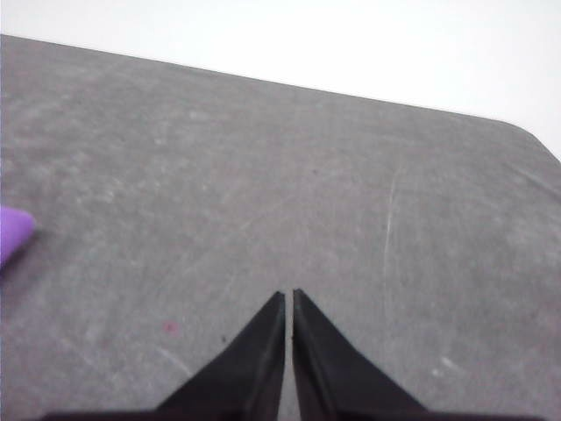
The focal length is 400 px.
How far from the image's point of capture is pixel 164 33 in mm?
675

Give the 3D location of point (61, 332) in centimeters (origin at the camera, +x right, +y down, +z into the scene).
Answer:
(-14.5, 7.9, 25.5)

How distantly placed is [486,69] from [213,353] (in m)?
0.643

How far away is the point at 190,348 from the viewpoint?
0.260 m

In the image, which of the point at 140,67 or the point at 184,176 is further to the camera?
the point at 140,67

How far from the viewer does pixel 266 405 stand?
0.261ft

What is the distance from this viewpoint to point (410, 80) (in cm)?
68.5

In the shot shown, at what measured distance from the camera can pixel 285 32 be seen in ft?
2.156

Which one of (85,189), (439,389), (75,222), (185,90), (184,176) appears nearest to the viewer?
(439,389)

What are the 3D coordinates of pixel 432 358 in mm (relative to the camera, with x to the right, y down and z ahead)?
(103, 106, 283)

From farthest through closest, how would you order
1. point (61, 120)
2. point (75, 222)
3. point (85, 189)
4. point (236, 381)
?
point (61, 120) → point (85, 189) → point (75, 222) → point (236, 381)

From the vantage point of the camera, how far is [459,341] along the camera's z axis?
0.980 feet

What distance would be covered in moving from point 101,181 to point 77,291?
5.61 inches

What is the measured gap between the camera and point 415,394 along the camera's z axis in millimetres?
258

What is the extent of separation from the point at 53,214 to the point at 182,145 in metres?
0.171

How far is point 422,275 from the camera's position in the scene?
352 mm

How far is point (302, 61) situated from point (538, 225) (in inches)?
17.36

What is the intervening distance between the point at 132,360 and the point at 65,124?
336 mm

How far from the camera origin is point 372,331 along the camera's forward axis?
11.57 inches

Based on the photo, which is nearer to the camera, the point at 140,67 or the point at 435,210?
the point at 435,210

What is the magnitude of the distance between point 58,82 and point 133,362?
1.559 ft

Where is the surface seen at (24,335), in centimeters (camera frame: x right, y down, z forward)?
(-16.6, 7.9, 24.9)
